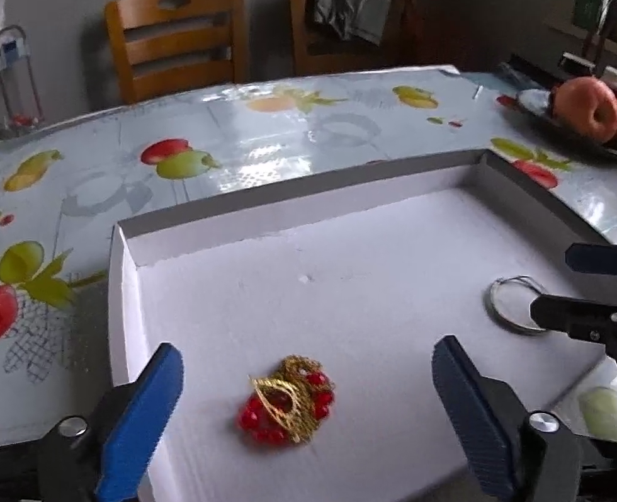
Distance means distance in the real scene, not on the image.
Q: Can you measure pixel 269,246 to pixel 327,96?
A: 30.3 cm
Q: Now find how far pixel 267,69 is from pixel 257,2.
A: 23.0 cm
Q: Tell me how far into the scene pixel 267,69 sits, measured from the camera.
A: 115.8 cm
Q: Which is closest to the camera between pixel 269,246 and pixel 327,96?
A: pixel 269,246
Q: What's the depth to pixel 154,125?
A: 40.7 cm
